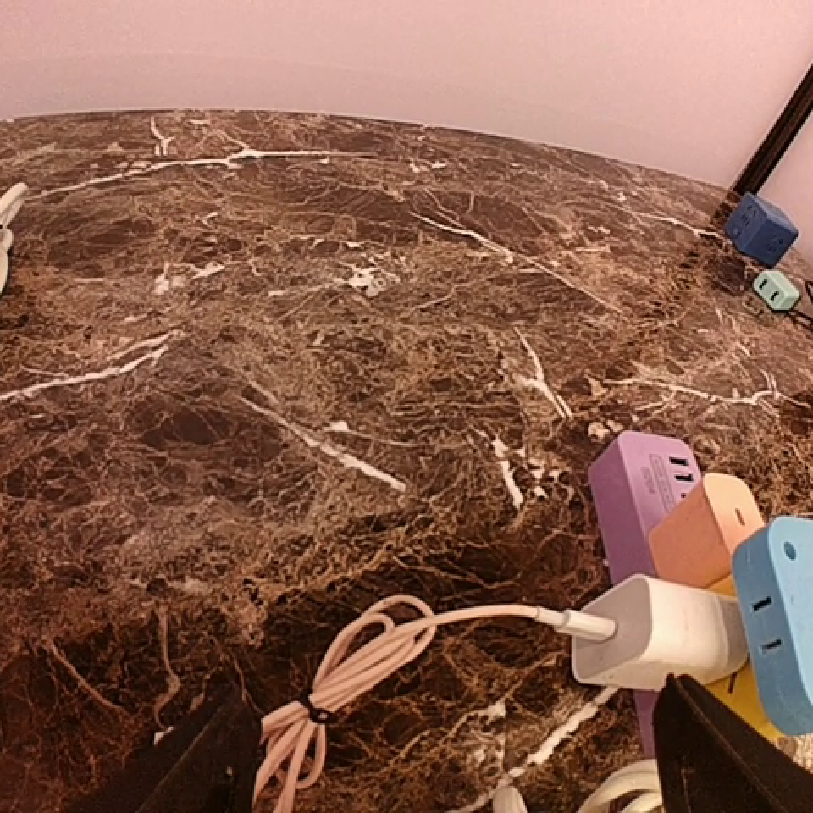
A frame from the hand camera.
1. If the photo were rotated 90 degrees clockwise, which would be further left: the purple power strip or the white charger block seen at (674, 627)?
the white charger block
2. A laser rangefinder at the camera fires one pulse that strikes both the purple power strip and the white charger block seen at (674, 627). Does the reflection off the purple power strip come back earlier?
no
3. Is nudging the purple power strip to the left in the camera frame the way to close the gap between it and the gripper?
yes
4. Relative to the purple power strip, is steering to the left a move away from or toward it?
away from
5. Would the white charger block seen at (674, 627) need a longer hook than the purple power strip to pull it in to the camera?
no
